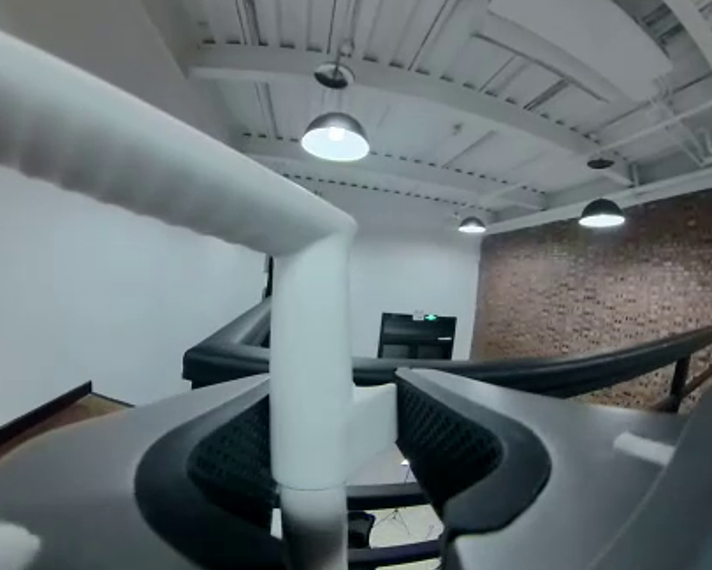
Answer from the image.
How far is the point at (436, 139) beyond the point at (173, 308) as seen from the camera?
~0.73 metres
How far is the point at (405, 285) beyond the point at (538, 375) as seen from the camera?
~5.85 metres
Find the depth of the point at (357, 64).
~1.90 metres
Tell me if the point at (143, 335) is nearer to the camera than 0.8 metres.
no
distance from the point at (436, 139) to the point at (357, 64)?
~1.79 metres
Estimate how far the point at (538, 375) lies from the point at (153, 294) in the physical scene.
~2.82 metres
